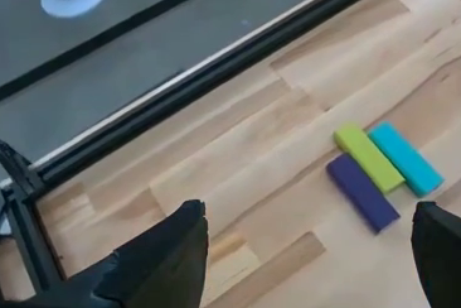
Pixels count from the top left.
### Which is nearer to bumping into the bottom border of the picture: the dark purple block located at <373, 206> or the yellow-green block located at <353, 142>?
the dark purple block

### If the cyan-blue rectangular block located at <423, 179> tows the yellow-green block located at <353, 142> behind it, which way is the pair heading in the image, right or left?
right

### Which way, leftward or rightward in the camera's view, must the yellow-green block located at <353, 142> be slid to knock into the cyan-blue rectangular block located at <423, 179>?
rightward

